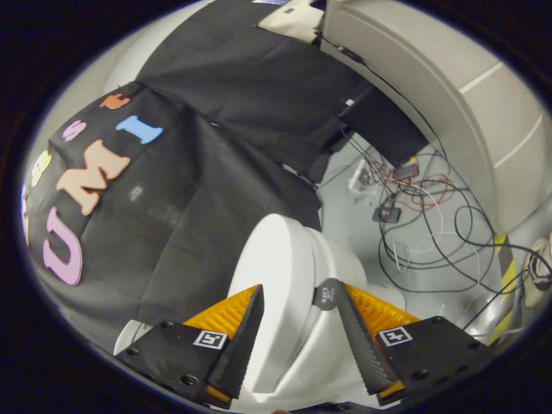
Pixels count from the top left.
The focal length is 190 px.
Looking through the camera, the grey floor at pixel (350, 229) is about 31 inches away.
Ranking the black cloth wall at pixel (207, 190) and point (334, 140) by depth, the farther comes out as point (334, 140).
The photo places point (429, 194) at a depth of 17 inches.
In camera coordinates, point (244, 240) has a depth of 34 inches.
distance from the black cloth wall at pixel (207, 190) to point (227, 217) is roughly 7 inches
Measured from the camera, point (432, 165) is 19 inches away.
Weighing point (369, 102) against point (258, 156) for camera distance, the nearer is point (369, 102).
